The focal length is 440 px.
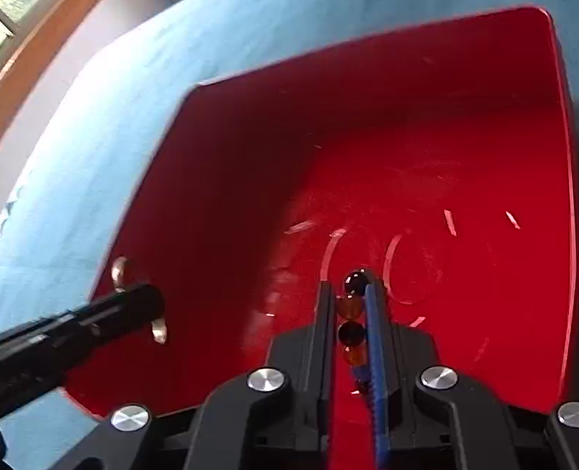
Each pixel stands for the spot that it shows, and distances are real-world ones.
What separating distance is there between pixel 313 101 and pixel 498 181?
0.419 feet

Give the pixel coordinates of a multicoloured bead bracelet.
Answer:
[350, 309]

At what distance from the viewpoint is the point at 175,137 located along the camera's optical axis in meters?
0.299

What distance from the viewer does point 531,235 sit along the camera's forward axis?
0.609ft

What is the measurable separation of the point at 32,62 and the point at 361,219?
1604 millimetres

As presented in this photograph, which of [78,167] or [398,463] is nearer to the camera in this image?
[398,463]

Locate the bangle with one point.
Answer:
[121,271]

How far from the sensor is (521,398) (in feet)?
0.513

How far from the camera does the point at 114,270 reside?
0.859ft

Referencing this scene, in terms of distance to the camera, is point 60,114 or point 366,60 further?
point 60,114

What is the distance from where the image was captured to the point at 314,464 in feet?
0.236

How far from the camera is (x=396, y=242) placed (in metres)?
0.229

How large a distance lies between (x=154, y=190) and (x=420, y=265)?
7.01 inches

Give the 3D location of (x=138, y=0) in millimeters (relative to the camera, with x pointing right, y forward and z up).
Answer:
(-709, 1692, 1012)

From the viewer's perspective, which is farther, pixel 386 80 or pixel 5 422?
pixel 5 422

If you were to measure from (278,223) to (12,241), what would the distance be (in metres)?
0.534

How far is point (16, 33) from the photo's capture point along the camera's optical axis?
133.3 centimetres

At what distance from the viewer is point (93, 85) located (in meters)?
0.735

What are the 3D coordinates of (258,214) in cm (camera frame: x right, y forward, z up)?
(-2.1, 30.0, 1.4)
